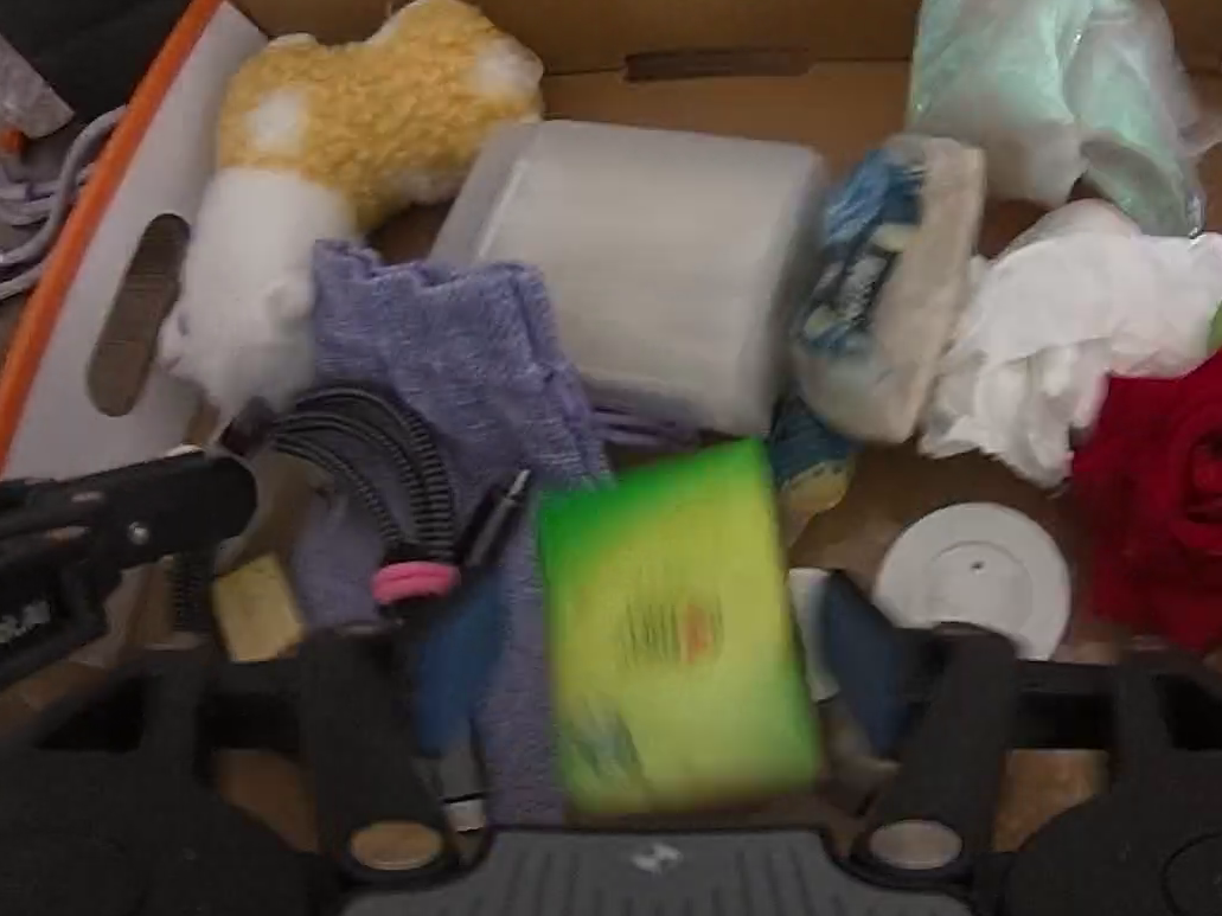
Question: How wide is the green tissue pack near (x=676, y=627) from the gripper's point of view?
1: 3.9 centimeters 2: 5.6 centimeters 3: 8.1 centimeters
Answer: 1: 3.9 centimeters

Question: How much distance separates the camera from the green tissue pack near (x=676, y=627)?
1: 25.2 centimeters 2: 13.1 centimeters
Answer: 2: 13.1 centimeters

